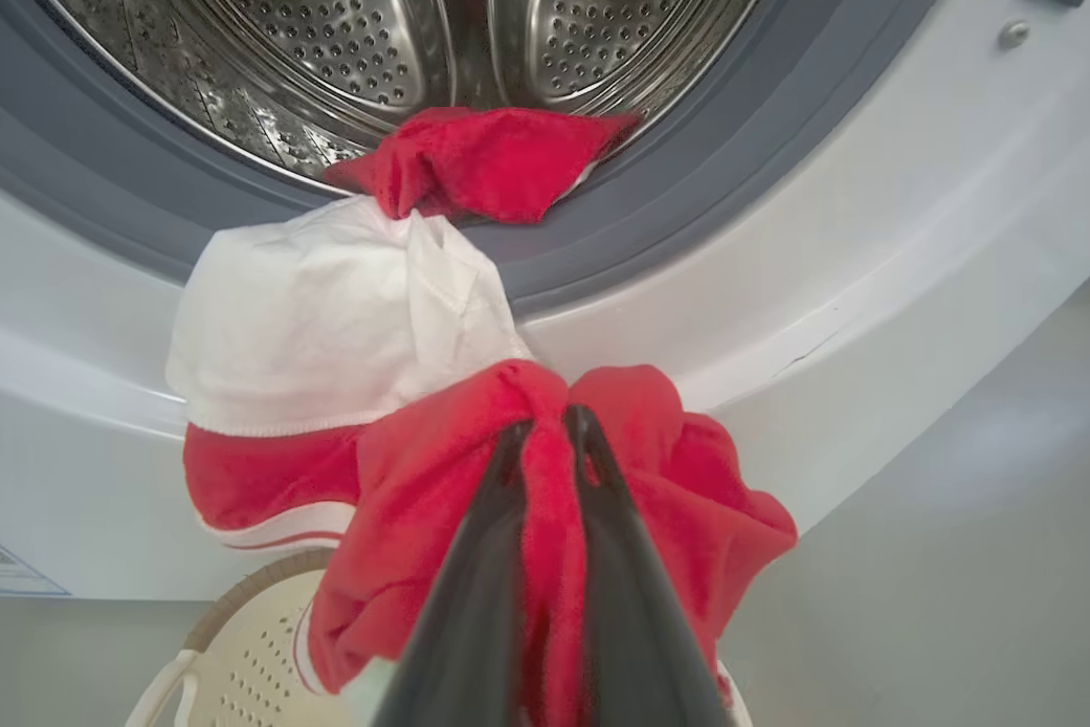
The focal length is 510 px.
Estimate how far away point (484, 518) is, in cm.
7.6
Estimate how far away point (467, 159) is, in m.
0.208
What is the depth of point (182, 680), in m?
0.247
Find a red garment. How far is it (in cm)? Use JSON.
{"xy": [491, 164], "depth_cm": 20.9}
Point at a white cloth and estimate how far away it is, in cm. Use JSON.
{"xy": [342, 309], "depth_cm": 19.1}
